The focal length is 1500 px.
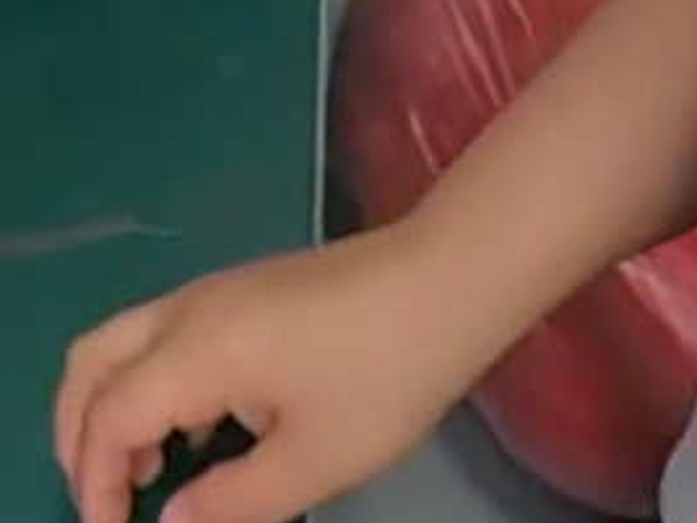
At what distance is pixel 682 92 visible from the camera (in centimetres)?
39.9

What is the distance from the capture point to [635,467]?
1.18 m

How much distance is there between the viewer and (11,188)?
586 millimetres

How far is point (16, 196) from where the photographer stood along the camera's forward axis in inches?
23.08

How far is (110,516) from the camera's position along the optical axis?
430 millimetres

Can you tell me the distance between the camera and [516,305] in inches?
16.06

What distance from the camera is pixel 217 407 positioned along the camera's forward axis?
40.9 cm

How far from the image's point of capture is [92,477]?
42.3cm

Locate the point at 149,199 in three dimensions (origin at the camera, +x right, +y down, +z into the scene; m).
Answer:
(-0.081, -0.026, 0.608)

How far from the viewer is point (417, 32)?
123.6 cm
